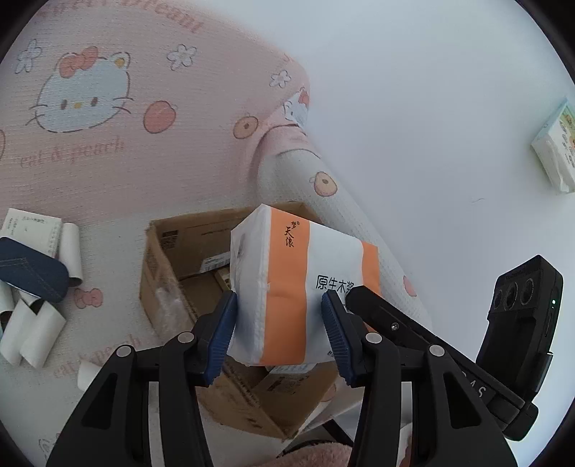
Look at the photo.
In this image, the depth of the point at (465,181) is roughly 33.0 cm.
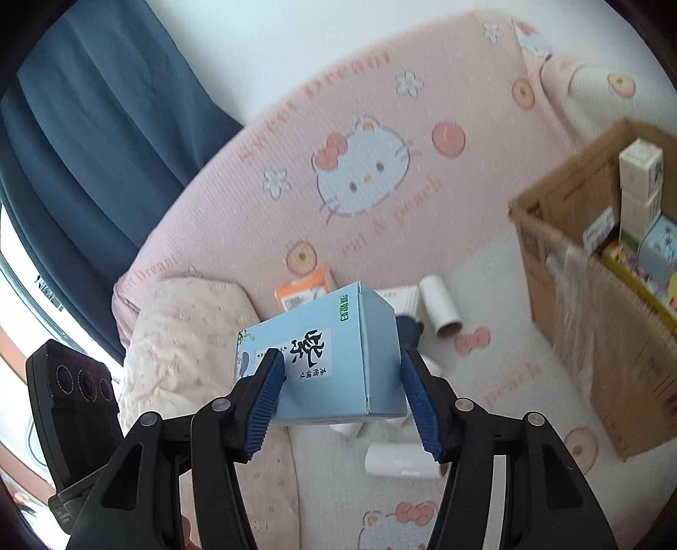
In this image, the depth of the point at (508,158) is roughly 36.5 cm.
